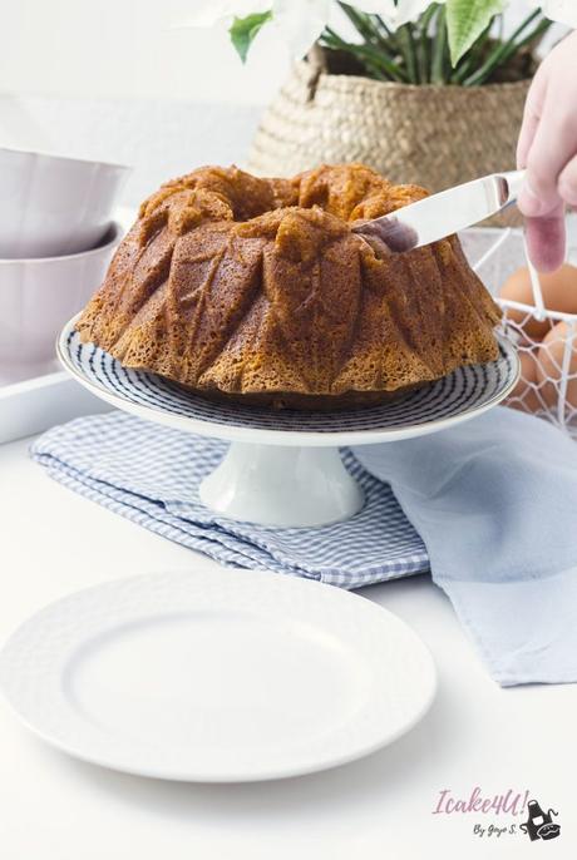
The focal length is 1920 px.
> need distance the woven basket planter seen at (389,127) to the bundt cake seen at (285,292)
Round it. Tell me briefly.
Just about 0.42 meters.
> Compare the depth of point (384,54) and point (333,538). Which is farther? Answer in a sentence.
Point (384,54) sits farther back.
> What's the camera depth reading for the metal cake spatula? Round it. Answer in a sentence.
It's roughly 1.12 meters from the lens.
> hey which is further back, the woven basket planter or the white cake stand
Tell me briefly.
Probably the woven basket planter.
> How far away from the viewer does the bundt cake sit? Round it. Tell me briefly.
1.12 meters or so.
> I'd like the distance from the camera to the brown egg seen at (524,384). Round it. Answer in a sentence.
It's roughly 1.35 meters from the lens.
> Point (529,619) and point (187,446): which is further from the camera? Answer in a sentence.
Point (187,446) is deeper.
